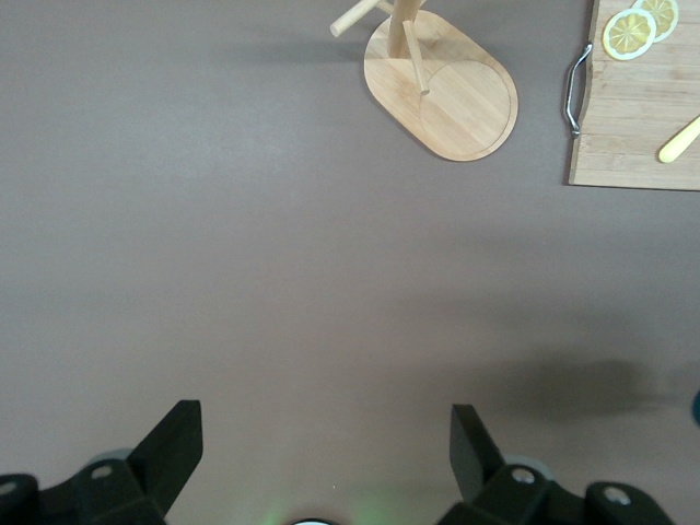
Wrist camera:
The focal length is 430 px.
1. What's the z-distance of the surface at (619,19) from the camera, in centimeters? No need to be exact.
Somewhere near 52 centimeters.
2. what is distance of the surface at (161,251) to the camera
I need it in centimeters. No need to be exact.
About 60 centimeters from the camera.
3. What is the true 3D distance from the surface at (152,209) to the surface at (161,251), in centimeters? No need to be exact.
Straight line: 6 centimeters.
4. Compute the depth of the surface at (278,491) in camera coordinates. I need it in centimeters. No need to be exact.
Roughly 68 centimeters from the viewpoint.
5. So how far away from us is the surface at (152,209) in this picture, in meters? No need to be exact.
Roughly 0.59 meters from the viewpoint.
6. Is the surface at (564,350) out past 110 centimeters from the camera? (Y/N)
N.
